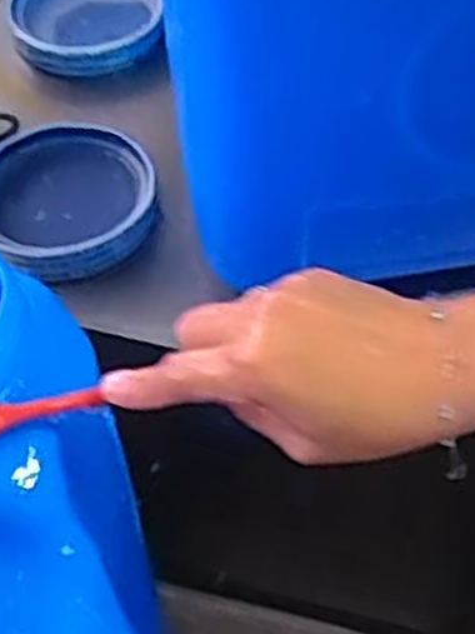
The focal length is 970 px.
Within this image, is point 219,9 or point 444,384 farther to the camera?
point 219,9

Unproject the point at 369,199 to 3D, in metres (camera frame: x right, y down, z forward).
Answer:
(0.071, -0.064, 0.520)

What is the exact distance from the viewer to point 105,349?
1.979 ft

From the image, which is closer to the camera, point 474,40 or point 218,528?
point 474,40

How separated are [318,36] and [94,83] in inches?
14.05

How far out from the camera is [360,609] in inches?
33.45

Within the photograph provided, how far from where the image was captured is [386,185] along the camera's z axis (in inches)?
20.10

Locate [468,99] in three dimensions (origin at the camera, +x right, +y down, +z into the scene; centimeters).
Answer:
(11.4, -10.7, 46.4)

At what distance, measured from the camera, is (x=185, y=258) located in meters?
0.63

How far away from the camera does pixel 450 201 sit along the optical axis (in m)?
0.53

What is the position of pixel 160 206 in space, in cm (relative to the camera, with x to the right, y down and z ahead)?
(-5.1, -7.4, 65.1)

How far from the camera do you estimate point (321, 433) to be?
1.280 ft

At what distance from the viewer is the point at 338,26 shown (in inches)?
16.71

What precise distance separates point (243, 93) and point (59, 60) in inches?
12.00

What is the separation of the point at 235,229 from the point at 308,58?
5.07 inches

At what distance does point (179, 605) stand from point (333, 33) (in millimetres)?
571

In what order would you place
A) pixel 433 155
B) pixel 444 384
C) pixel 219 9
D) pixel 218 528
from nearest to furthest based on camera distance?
pixel 444 384
pixel 219 9
pixel 433 155
pixel 218 528

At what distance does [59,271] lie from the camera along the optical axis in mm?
610

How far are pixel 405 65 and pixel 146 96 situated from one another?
34.4 centimetres

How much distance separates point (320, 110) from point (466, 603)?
520mm

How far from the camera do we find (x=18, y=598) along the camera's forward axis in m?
0.42

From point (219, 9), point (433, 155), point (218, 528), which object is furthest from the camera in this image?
point (218, 528)

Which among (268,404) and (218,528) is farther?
(218,528)
